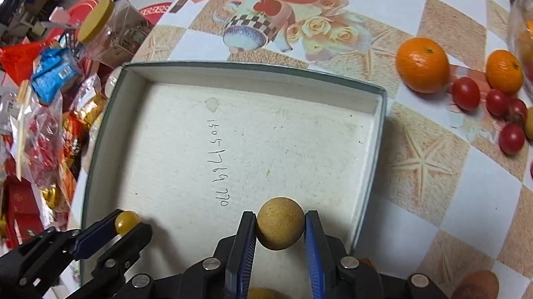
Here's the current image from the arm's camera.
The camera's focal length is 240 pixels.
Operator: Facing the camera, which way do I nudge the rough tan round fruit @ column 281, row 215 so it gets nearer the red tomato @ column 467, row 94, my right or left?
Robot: Left
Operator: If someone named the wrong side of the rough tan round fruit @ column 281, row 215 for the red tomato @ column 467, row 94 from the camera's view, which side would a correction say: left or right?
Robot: Right
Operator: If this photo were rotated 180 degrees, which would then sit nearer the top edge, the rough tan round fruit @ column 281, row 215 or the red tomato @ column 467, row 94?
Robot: The rough tan round fruit
